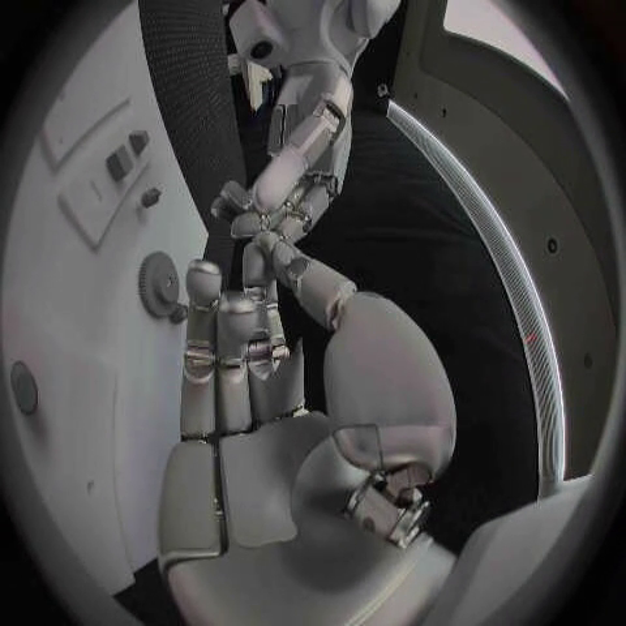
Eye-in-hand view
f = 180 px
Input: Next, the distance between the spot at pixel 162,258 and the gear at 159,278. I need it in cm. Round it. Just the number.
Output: 2
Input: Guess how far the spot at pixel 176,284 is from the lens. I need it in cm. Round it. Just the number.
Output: 18
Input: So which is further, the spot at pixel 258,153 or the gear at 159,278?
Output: spot at pixel 258,153
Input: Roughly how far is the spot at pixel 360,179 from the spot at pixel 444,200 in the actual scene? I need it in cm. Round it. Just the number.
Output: 69
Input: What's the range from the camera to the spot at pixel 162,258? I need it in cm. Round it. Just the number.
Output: 15
